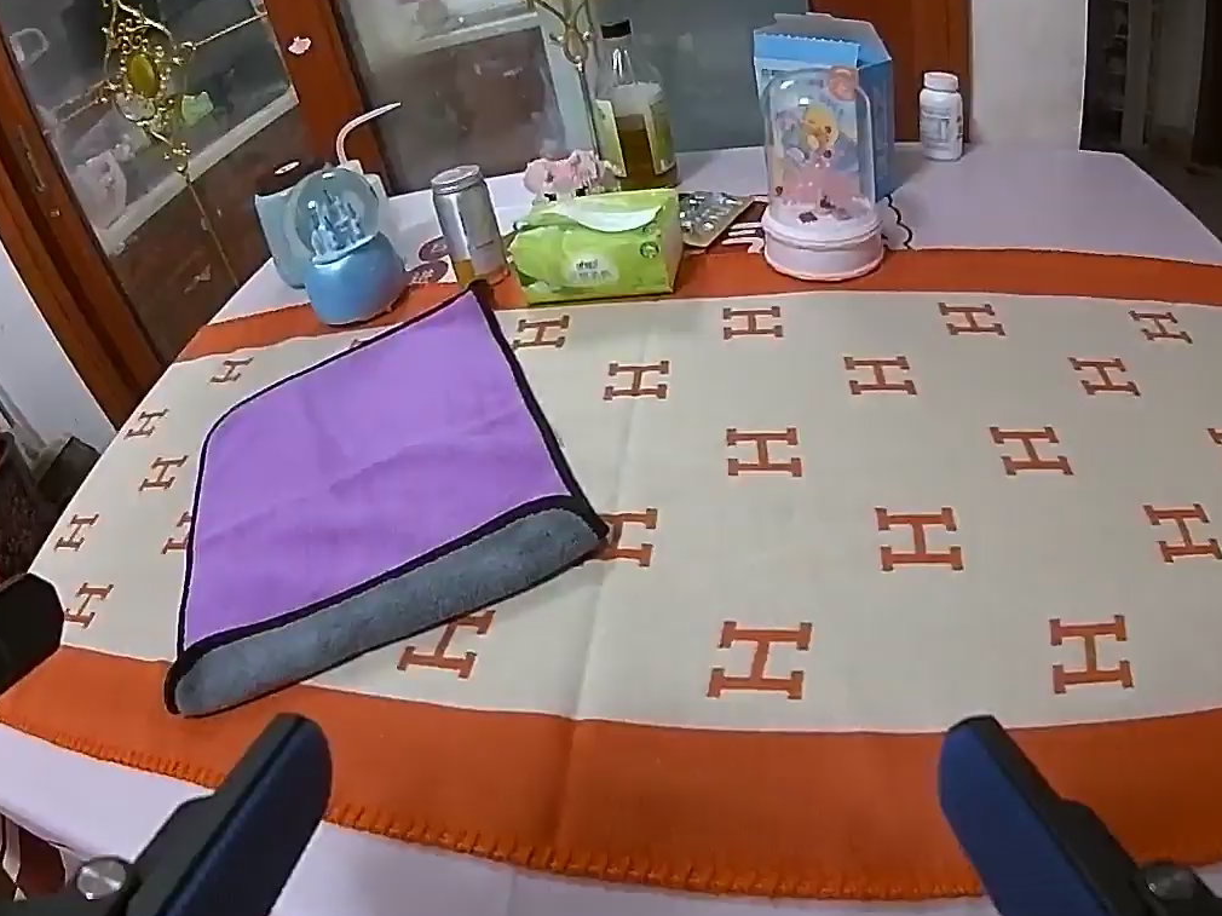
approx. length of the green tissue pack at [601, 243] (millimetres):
148
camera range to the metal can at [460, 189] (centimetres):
62
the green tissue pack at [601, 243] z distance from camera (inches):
23
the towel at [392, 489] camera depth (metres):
0.49
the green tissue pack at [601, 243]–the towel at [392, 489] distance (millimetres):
264
